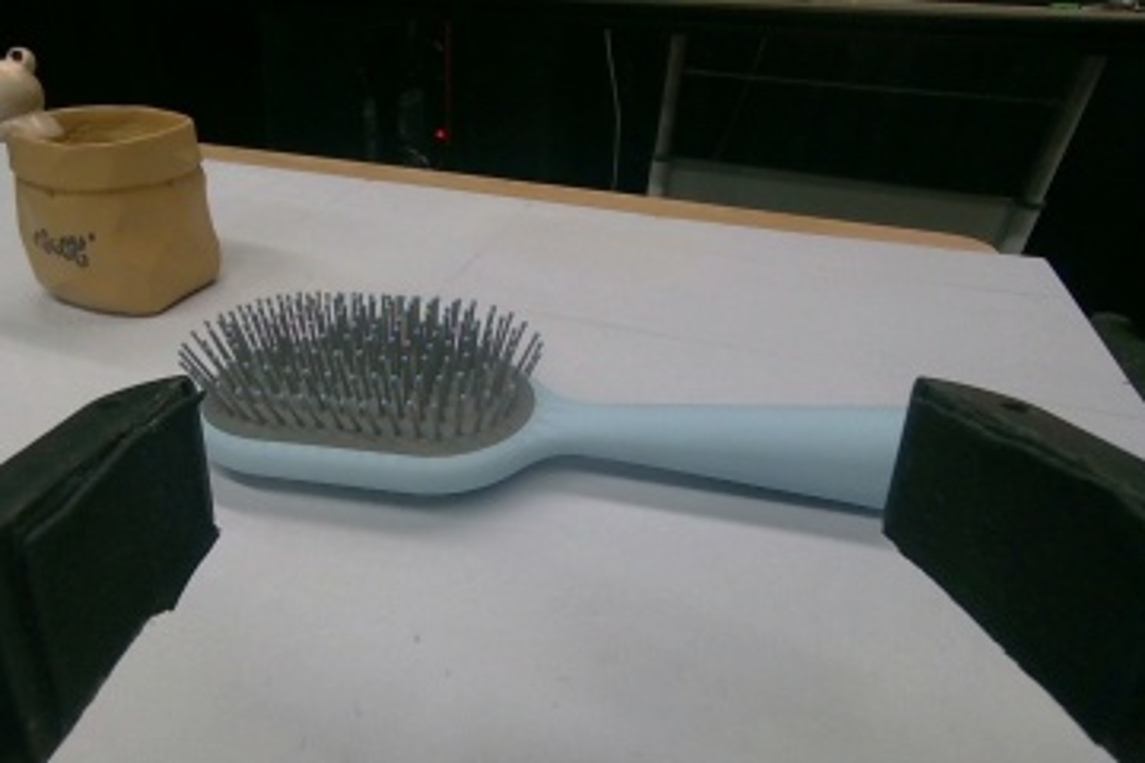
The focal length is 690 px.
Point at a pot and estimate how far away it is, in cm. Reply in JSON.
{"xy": [116, 208], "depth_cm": 28.6}
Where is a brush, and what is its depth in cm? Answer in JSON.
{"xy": [532, 418], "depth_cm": 21.6}
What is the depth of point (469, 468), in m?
0.200
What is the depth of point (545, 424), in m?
0.215
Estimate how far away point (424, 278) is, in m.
0.351
